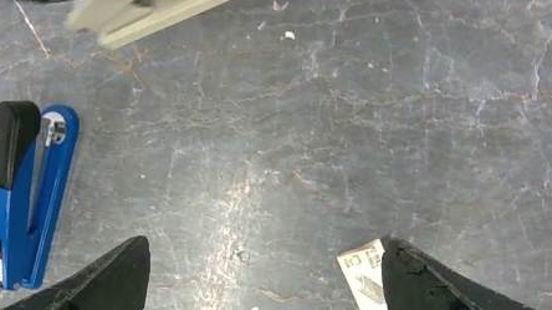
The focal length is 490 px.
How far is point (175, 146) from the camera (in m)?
0.378
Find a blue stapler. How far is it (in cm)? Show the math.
Position in the image: (19, 229)
Endpoints: (11, 288), (36, 106)
Apparent size = √((36 − 11)² + (288 − 106)²) = 184 px
Real size ≈ 14.2 cm
Depth = focal length × real size / apparent size = 490 × 14.2 / 184 = 37.8 cm
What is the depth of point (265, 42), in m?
0.363
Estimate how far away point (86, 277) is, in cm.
11.0
